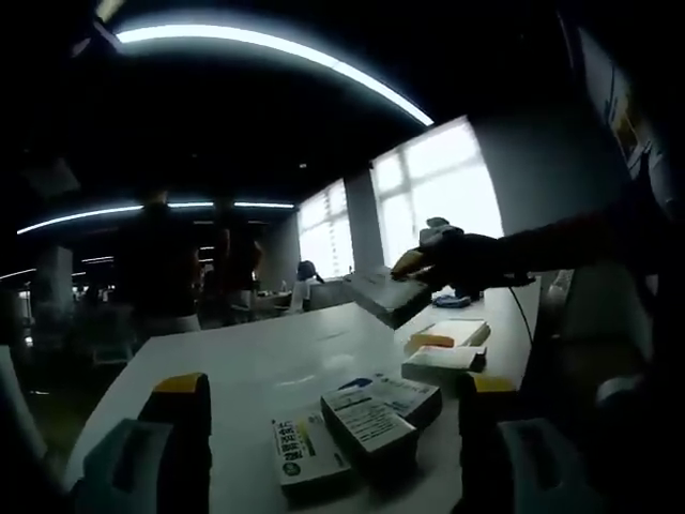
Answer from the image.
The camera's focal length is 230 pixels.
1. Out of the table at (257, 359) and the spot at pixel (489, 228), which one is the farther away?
the spot at pixel (489, 228)
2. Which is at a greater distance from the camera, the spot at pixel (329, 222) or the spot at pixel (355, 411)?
the spot at pixel (329, 222)
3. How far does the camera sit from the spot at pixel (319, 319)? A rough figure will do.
approximately 109 cm
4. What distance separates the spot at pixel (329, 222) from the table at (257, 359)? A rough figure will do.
approximately 414 cm
